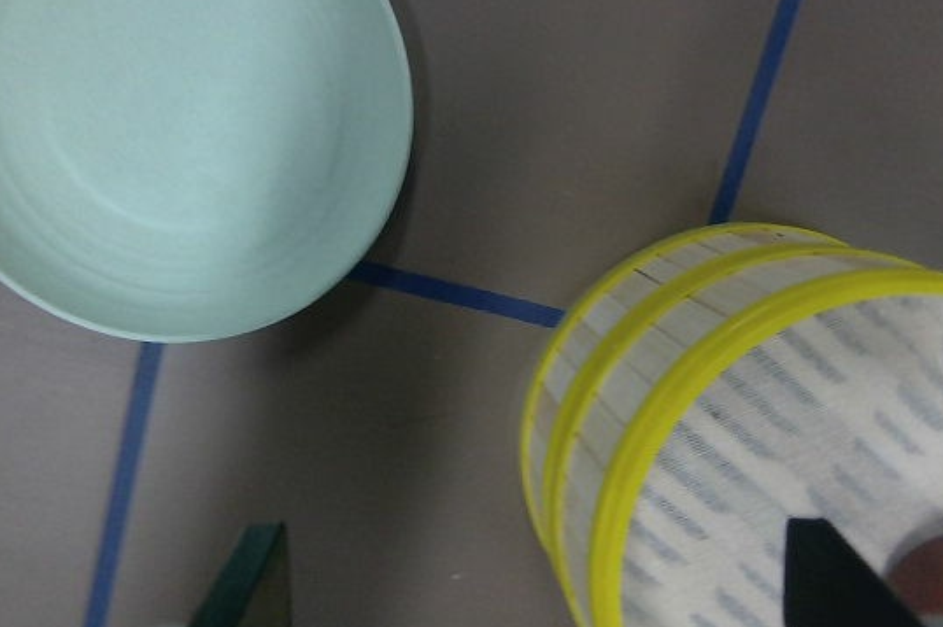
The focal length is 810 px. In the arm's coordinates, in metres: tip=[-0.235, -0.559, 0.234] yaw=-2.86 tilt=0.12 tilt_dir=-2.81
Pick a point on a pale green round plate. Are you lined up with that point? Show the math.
Pale green round plate: pixel (156, 93)
Where the gripper would land: (439, 321)
Gap right in the image ≈ -0.120 m
Gap up in the image ≈ 0.107 m
Image right, in the arm's axes = (cos(yaw), sin(yaw)) = (cos(-2.86), sin(-2.86)) = (-0.961, -0.278)
Image up, in the arm's axes = (-sin(yaw), cos(yaw)) = (0.278, -0.961)
Move = gap right × image right + gap up × image up = -0.120 × (-0.961, -0.278) + 0.107 × (0.278, -0.961) = (0.145, -0.069) m
New position = tip + move = (-0.235, -0.559) + (0.145, -0.069) = (-0.090, -0.628) m
Distance to move = √(0.145² + (-0.069)²) = 0.161 m
Lined up (within 0.02 m)? 0.161 ≥ 0.02, so no
